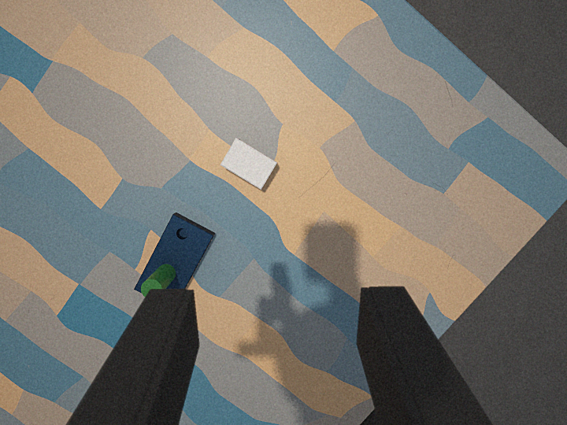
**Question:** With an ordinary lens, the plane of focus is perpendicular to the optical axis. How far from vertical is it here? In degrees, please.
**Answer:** 81

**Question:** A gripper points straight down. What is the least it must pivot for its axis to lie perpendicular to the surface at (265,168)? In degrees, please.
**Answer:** 0

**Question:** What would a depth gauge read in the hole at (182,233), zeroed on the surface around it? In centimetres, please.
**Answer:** 0.8

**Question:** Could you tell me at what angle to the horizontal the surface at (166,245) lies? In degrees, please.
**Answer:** 0

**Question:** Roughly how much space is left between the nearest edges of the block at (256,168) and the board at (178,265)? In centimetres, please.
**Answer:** 5.2

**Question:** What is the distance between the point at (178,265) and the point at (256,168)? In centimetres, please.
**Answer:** 10.1

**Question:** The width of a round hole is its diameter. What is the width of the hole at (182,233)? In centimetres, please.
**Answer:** 0.9

